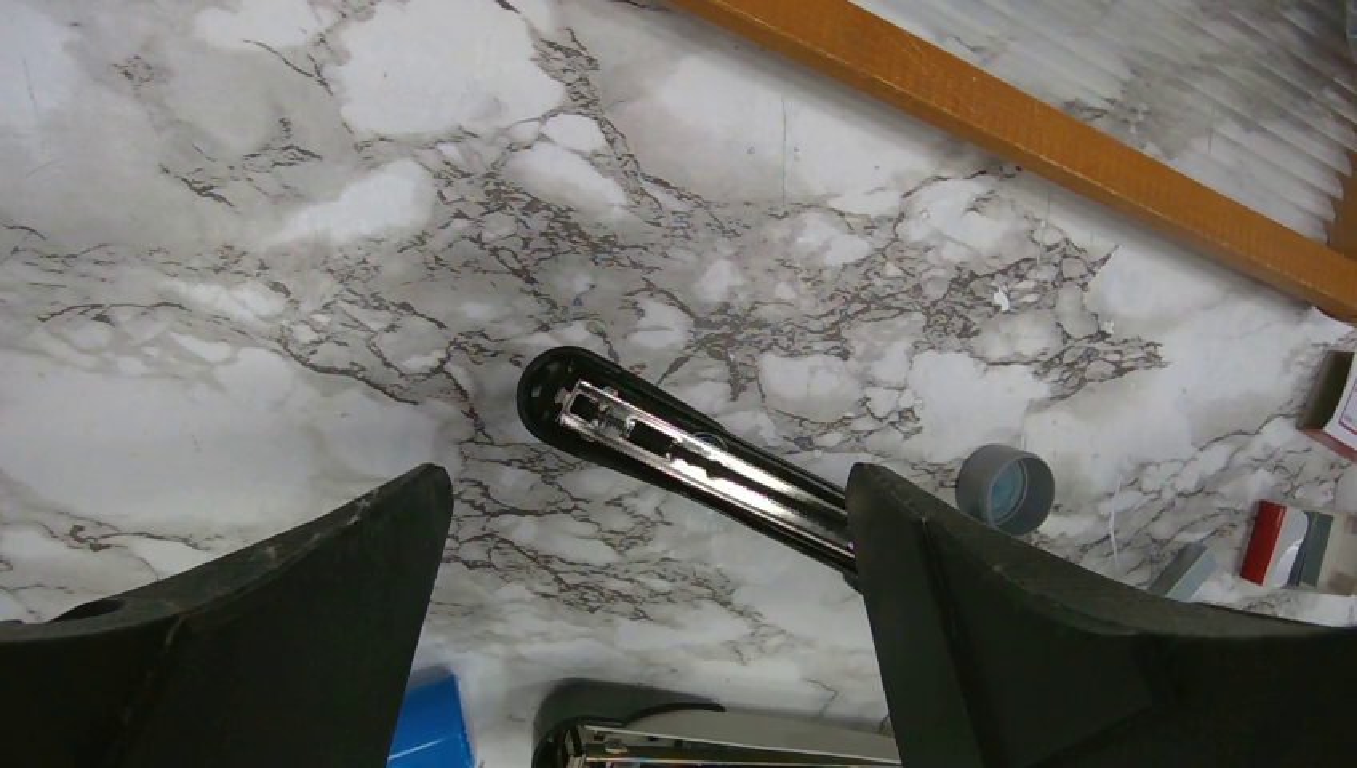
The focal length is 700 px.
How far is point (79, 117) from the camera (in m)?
0.164
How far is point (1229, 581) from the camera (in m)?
0.320
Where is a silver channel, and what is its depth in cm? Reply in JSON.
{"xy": [610, 432], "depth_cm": 20.1}
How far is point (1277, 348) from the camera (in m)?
0.307
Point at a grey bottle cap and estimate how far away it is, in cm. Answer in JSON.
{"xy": [1005, 480], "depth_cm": 25.3}
